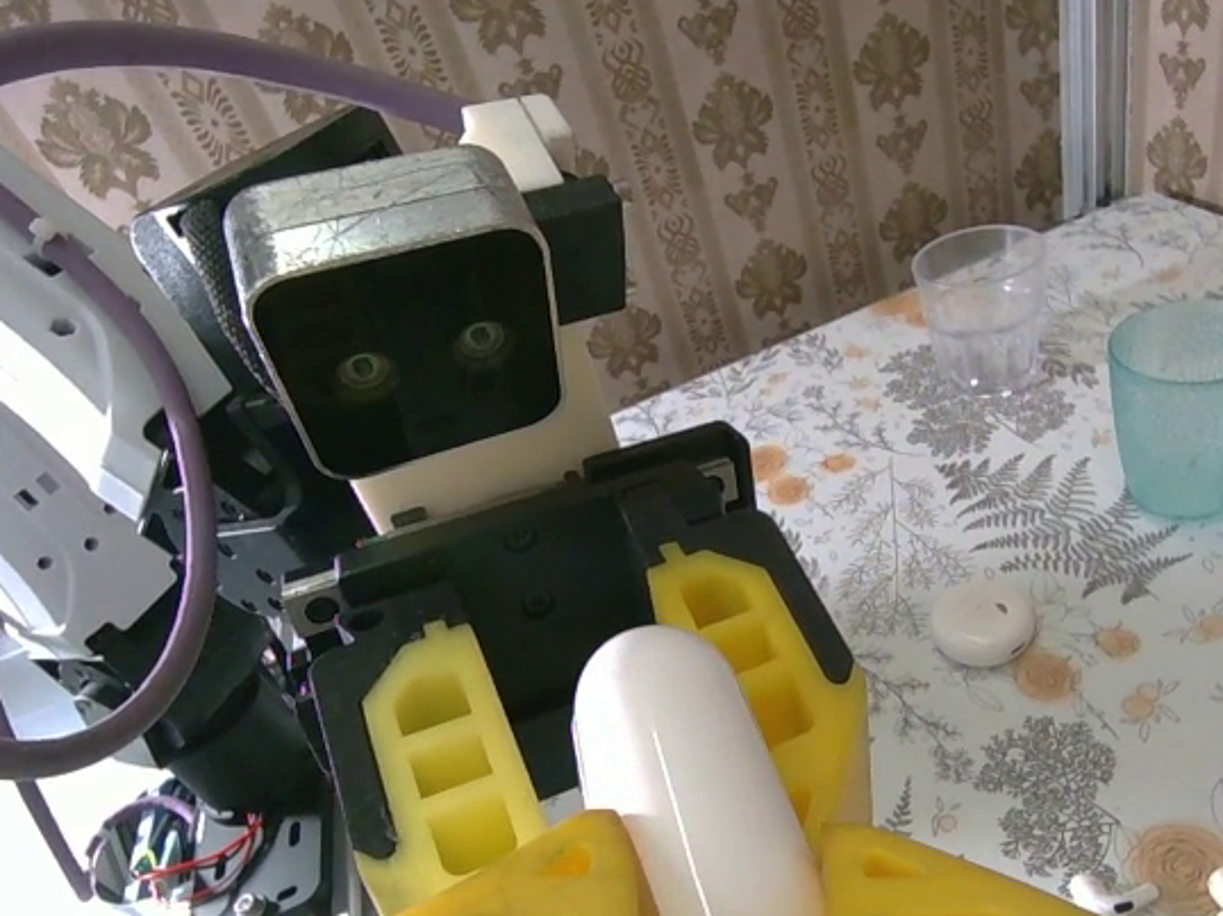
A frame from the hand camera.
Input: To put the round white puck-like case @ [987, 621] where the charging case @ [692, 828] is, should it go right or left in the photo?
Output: left
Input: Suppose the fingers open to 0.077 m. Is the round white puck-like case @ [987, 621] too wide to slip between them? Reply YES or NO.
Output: NO
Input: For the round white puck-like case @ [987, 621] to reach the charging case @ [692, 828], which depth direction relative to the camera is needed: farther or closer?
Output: closer
